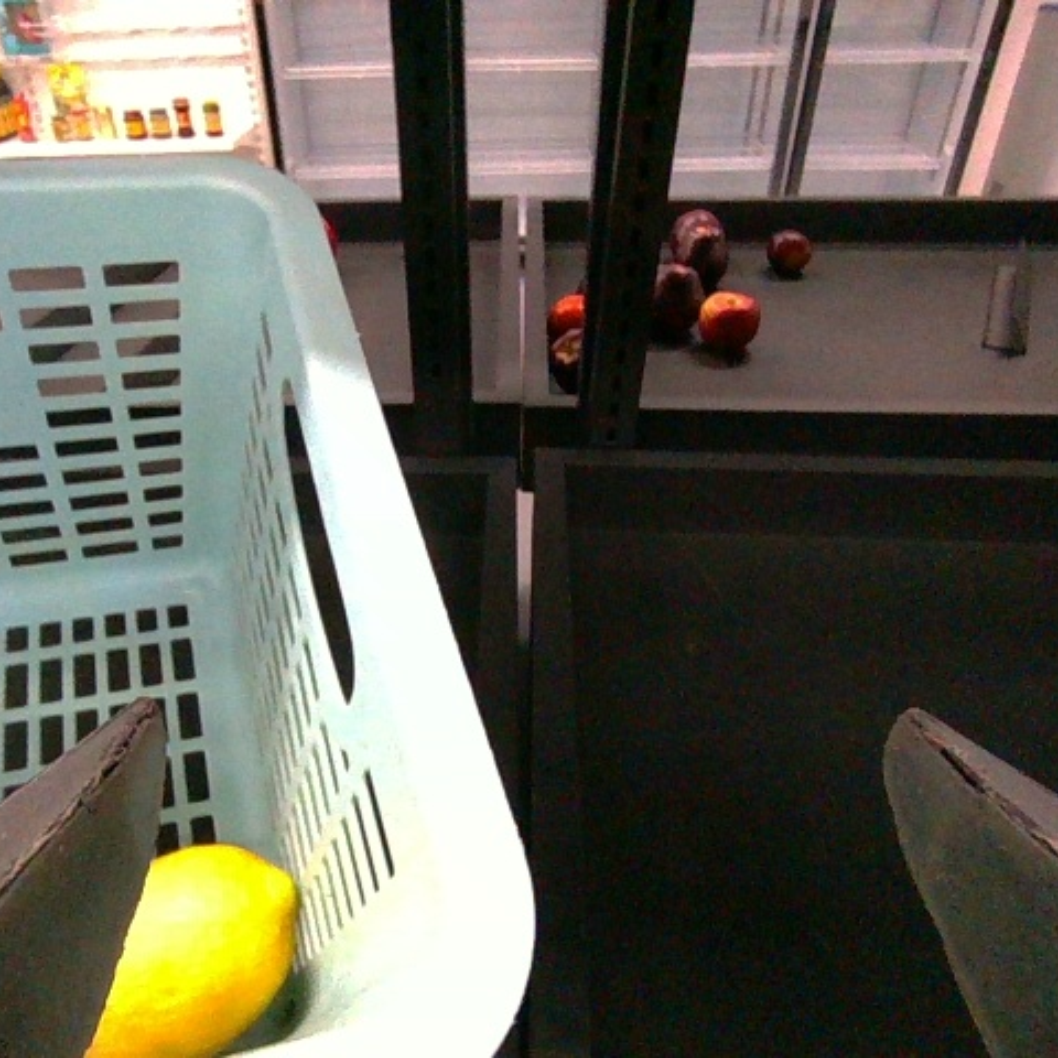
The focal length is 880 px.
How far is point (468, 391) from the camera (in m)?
0.80
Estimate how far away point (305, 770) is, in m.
0.27
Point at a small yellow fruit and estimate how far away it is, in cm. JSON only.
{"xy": [210, 946], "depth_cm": 25.4}
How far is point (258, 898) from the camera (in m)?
0.27
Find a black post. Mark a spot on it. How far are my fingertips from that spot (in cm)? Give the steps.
Where the fingertips would meet: pixel (521, 737), depth ≈ 10.0 cm
Black post: pixel (430, 71), depth ≈ 65.0 cm
Ahead = object depth - fingertip depth = 65.0 - 10.0 = 55.0 cm
Right of the fingertips ≈ -2.4 cm
Down from the fingertips ≈ -37.1 cm
Total distance = √(ahead² + right² + down²) = √(55.0² + (-2.4)² + (-37.1)²) = 66.4 cm
